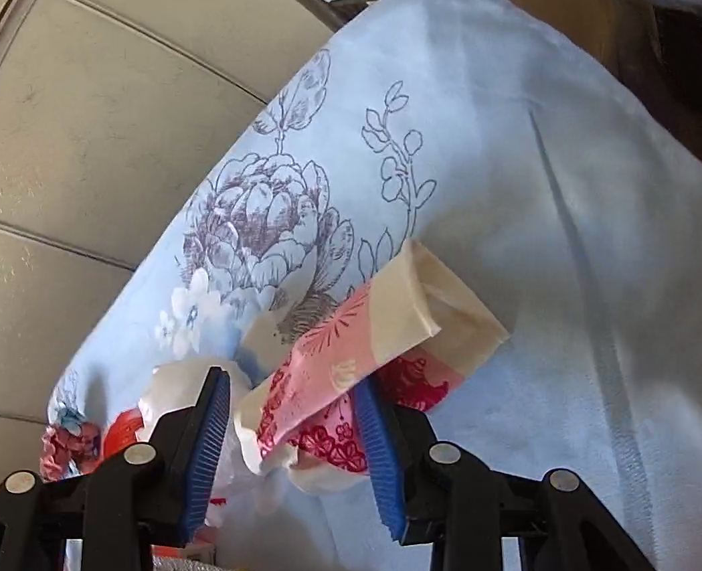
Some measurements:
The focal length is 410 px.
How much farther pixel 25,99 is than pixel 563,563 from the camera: 38.5 cm.
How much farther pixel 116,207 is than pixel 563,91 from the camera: 50.8 cm.
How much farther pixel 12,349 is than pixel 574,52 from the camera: 45.1 cm.
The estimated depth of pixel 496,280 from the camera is 12.4 cm.
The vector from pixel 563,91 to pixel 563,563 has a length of 13.0 cm.
